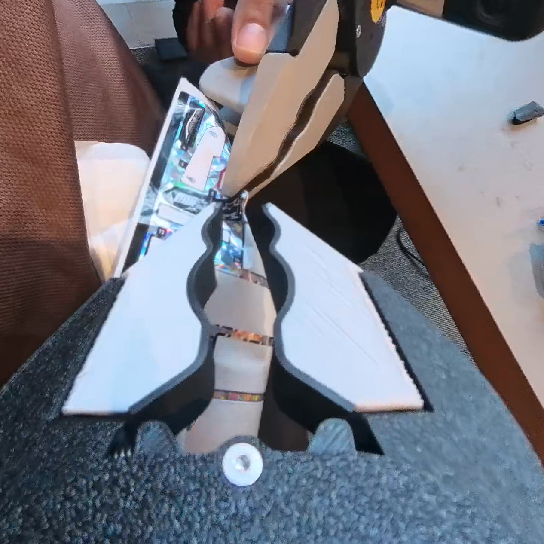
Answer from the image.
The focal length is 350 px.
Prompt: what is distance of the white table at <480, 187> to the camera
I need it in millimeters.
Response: 268 millimeters

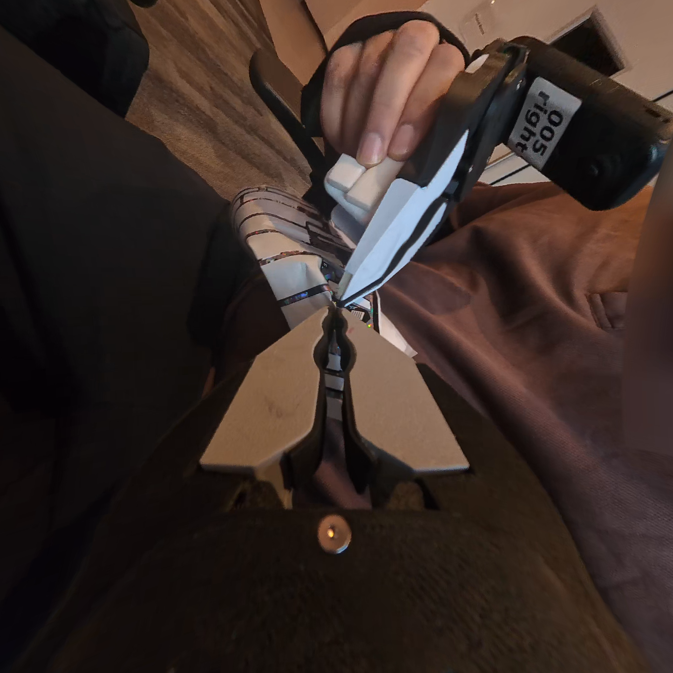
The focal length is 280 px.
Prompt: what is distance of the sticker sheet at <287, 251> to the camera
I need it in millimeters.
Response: 152 millimeters

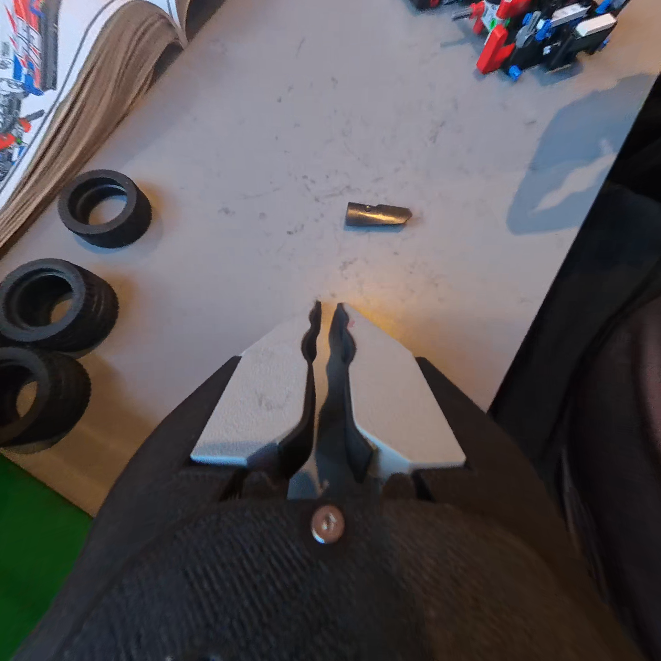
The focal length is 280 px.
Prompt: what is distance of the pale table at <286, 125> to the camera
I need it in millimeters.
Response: 185 millimeters

